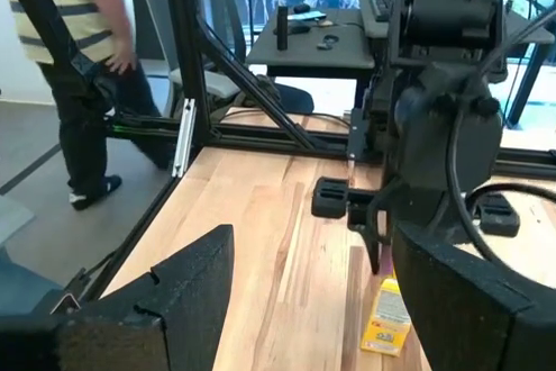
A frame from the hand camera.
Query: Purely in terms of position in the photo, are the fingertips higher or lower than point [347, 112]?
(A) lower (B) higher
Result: (A) lower
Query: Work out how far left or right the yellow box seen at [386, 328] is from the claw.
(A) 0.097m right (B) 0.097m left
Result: (A) 0.097m right
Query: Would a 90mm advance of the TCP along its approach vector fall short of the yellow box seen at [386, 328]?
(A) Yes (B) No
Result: (A) Yes
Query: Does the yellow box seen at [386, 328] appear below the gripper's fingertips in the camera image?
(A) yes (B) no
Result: (A) yes
